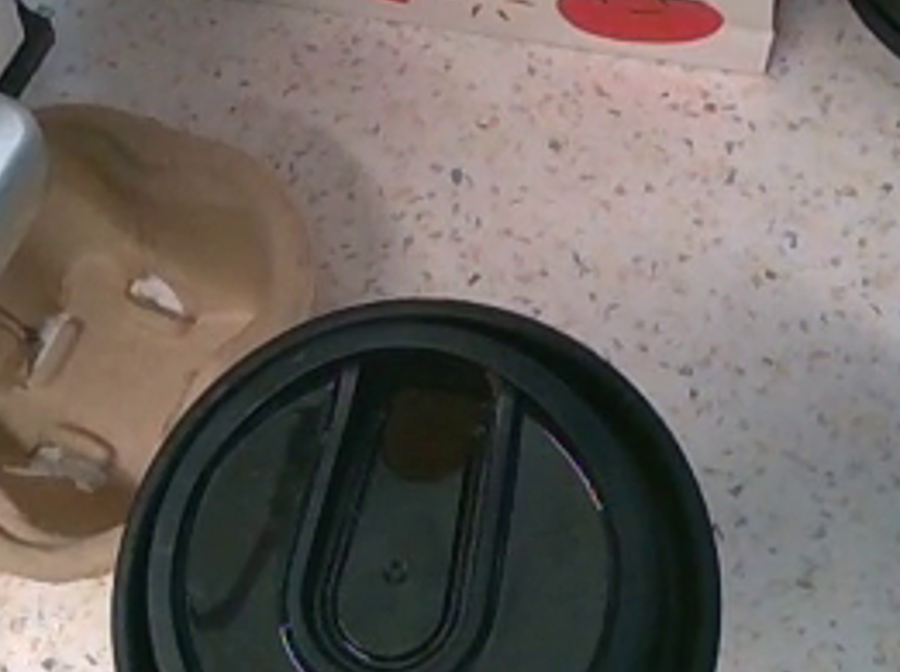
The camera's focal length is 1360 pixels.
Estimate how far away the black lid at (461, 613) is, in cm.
19.4
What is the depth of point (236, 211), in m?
0.326
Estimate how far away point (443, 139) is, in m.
0.355
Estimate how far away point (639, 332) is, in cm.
32.2
